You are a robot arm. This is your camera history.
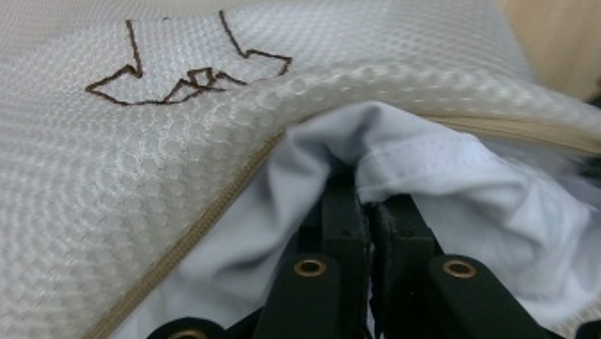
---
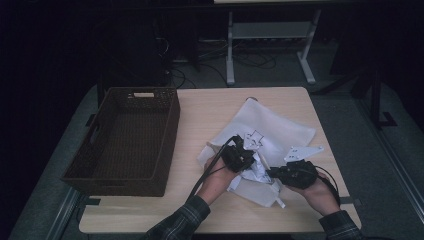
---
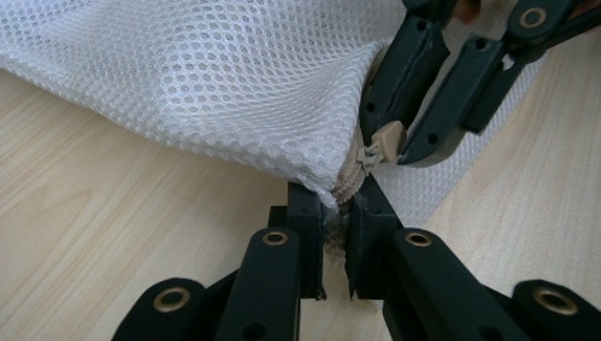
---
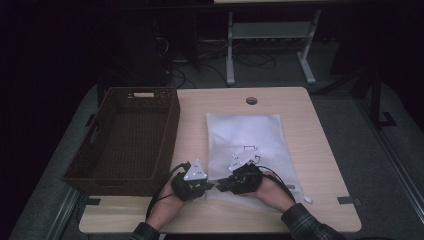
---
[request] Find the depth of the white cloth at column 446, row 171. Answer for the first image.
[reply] 0.078 m
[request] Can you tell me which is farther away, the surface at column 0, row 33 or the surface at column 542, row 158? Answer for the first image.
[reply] The surface at column 0, row 33
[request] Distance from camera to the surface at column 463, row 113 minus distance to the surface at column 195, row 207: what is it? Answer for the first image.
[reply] -0.039 m
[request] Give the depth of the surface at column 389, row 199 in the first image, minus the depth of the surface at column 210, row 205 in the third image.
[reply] -0.063 m
